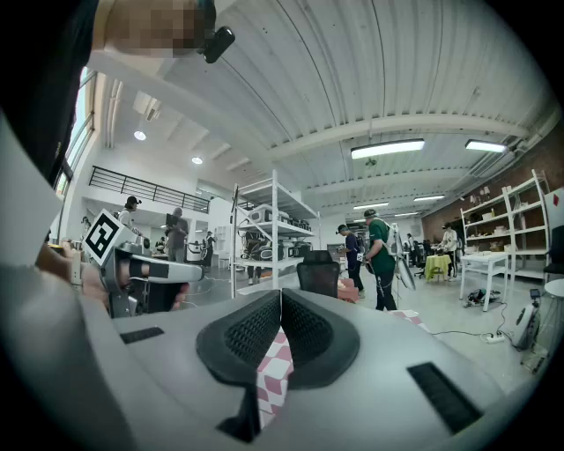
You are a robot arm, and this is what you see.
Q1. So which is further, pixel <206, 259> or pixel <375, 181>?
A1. pixel <206, 259>

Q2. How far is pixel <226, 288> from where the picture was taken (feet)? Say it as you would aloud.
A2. ten feet

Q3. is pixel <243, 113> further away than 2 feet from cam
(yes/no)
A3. yes

